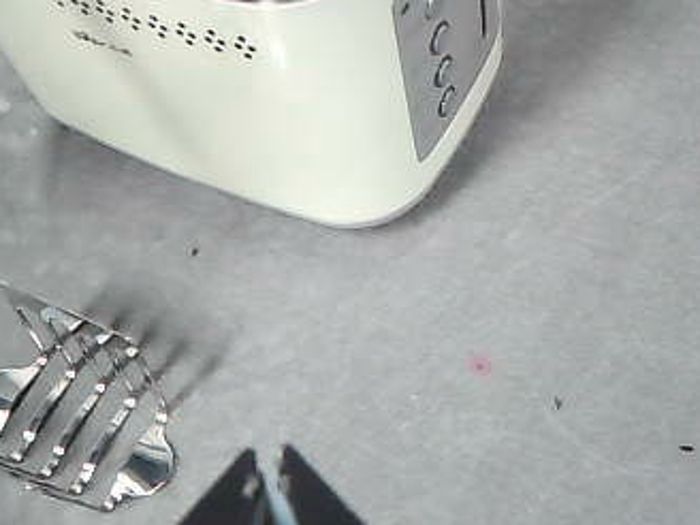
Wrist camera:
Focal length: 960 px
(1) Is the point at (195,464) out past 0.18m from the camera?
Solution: Yes
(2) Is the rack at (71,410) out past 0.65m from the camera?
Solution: No
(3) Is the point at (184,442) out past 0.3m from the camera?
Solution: Yes
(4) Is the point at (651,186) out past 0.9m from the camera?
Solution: No
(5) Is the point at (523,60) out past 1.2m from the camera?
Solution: No
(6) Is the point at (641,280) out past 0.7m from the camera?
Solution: No
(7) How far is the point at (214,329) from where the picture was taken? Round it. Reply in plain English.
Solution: Close to 0.47m.
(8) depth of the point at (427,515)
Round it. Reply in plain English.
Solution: Close to 0.41m.
